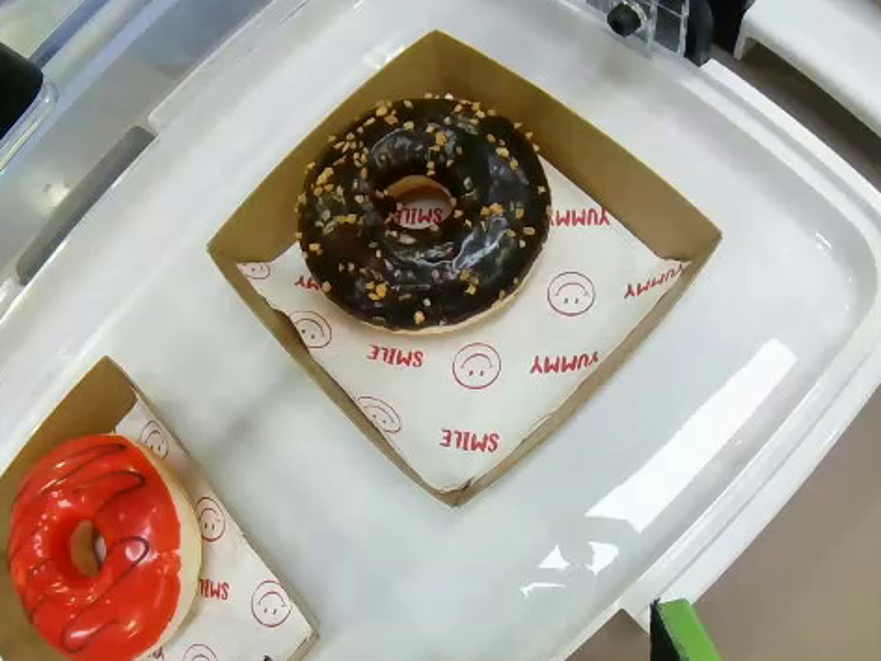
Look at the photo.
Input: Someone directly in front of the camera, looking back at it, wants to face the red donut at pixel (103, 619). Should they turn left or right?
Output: right
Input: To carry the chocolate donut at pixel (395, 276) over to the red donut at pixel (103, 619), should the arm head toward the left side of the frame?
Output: yes
